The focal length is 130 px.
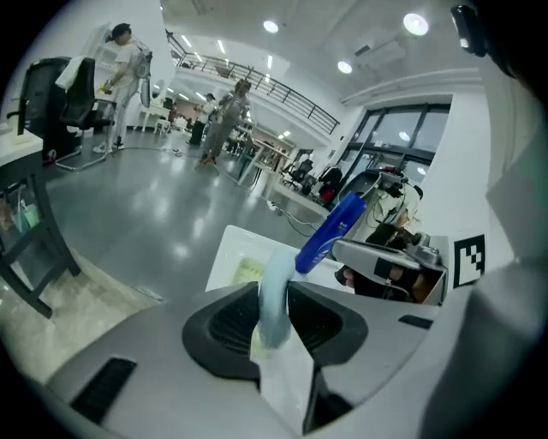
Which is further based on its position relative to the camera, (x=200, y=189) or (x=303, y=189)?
(x=303, y=189)

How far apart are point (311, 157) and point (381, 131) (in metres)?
3.633

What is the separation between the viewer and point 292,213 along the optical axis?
232.8 cm

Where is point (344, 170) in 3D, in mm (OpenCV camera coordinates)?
(2539, -1760, 4159)

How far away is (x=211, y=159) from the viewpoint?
230.0 centimetres

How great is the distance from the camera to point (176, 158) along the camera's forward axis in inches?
70.82

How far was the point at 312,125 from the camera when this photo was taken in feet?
16.129

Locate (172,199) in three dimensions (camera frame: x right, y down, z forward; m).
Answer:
(-0.948, -0.183, 1.017)

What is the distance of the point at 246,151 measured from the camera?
212.6cm

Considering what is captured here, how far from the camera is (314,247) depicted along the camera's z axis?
0.792 ft

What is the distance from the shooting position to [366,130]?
363.3 cm

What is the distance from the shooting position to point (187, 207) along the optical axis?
41.25 inches

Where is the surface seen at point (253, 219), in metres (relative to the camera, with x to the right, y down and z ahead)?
(-0.247, 0.001, 1.493)

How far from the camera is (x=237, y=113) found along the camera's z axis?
1.831 metres

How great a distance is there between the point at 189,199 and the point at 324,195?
4165mm

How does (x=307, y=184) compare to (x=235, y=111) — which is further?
(x=307, y=184)

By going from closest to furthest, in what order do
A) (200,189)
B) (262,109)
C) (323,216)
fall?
1. (200,189)
2. (323,216)
3. (262,109)

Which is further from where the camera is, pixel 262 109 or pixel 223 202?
pixel 262 109

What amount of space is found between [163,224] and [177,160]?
1.597 metres

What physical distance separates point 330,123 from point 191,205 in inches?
268.54

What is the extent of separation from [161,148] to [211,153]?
1009 mm

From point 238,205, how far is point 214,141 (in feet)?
4.621

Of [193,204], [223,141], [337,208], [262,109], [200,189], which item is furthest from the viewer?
[262,109]
